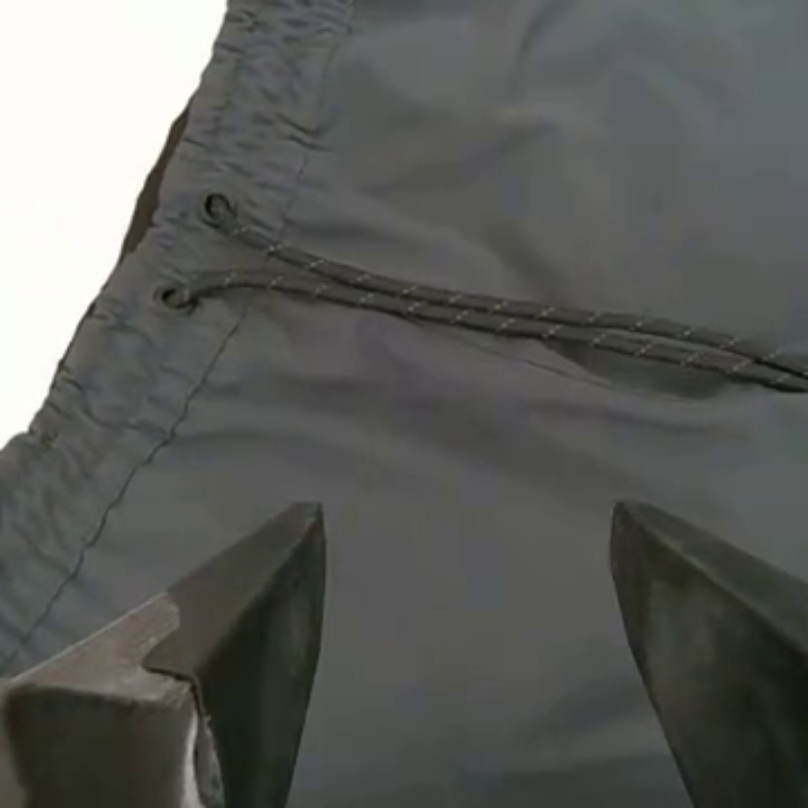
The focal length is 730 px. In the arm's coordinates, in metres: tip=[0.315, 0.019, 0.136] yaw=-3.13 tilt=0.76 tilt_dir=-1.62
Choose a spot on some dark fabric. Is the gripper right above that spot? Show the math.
Dark fabric: pixel (795, 180)
Spot straight below the gripper: (413, 634)
Gap right in the image: about 0.156 m
Gap up in the image: about 0.175 m
Image right, in the arm's axes = (cos(yaw), sin(yaw)) = (cos(-3.13), sin(-3.13)) = (-1.000, -0.012)
Image up, in the arm's axes = (-sin(yaw), cos(yaw)) = (0.012, -1.000)
Move = gap right * image right + gap up * image up = 0.156 * (-1.000, -0.012) + 0.175 * (0.012, -1.000) = (-0.154, -0.177) m
Target = tip + move = (0.315, 0.019) + (-0.154, -0.177) = (0.161, -0.158) m
Distance to move = sqrt((-0.154)^2 + (-0.177)^2) = 0.235 m
Lined up (within 0.02 m)? 0.235 >= 0.02, so no
